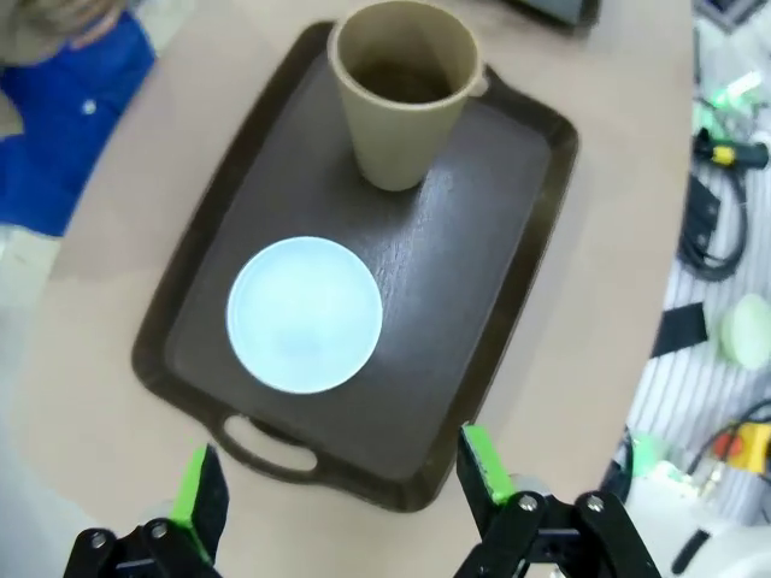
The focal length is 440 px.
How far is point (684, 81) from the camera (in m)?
0.411
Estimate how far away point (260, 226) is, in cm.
37.3
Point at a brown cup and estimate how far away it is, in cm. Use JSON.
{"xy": [404, 90], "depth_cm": 32.1}
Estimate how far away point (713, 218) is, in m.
0.530
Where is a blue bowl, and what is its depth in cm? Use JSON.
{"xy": [305, 316], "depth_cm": 34.1}
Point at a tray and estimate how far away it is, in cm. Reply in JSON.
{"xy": [482, 301], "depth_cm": 37.3}
